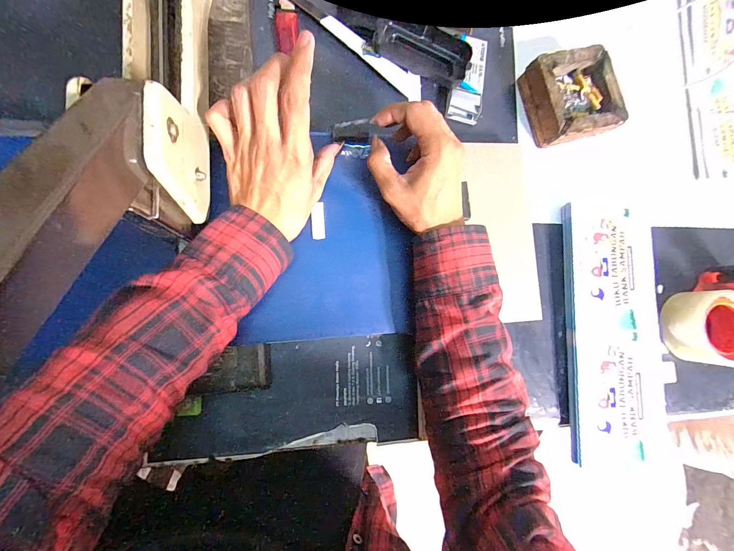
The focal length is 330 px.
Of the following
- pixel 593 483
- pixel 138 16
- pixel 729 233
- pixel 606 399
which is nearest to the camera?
pixel 138 16

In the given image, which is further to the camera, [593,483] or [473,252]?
[593,483]

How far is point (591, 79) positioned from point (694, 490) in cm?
183.1

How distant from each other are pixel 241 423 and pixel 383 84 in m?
0.40

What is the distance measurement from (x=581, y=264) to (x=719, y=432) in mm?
1035

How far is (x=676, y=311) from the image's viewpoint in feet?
1.35

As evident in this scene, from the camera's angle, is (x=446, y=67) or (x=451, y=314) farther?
(x=446, y=67)

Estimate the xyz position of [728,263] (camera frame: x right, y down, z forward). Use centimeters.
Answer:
(45.5, -1.5, 41.5)

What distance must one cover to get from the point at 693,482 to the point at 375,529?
69.66 inches

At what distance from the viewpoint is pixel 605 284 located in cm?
39.3

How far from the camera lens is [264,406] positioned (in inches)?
13.17

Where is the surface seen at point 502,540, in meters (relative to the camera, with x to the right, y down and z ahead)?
(0.099, 0.194, 0.241)

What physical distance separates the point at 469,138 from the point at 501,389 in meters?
0.30

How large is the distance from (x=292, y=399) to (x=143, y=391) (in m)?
0.16

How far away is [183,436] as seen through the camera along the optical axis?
12.31 inches

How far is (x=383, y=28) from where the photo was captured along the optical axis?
37.4 cm

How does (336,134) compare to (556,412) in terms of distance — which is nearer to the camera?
(336,134)

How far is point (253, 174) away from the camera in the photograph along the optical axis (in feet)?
0.86

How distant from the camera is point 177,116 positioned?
22.1 centimetres

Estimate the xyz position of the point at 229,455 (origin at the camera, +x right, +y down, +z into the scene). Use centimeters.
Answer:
(-13.6, 17.7, 32.4)

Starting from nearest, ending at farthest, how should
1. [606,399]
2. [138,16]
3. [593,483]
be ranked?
1. [138,16]
2. [606,399]
3. [593,483]

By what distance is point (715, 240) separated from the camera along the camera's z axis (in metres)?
0.44

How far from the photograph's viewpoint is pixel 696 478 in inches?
53.35
